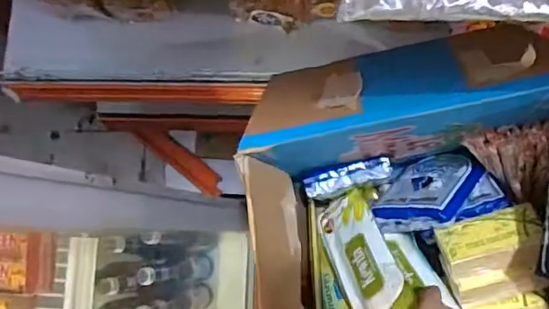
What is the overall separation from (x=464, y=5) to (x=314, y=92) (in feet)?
0.73

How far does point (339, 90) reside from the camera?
49.5cm

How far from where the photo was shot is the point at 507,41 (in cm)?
49.6

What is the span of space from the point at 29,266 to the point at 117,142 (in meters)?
0.80

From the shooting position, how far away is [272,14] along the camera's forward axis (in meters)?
0.57

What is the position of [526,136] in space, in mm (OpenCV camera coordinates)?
(289, -22, 547)

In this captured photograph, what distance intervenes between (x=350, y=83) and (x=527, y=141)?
0.749 feet

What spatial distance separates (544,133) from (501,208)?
10.7cm

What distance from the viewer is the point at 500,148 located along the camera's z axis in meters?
0.56

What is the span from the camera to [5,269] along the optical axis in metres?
0.70

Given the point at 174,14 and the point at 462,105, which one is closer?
the point at 462,105

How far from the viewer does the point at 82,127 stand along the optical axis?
1.47m

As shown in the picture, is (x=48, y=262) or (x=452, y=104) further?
(x=48, y=262)

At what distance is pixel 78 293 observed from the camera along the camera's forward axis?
2.301ft

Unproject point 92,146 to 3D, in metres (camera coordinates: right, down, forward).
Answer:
(-0.487, -0.018, 1.471)

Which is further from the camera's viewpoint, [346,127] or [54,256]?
[54,256]

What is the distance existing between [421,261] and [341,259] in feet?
0.34

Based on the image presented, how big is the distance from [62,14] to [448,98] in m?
0.51

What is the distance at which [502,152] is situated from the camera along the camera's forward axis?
22.27 inches

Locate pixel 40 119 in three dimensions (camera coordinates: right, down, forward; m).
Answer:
(-0.613, -0.092, 1.466)

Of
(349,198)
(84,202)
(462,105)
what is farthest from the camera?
(349,198)

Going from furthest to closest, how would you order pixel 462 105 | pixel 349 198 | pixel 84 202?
pixel 349 198
pixel 84 202
pixel 462 105

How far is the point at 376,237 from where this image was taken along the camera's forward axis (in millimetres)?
614
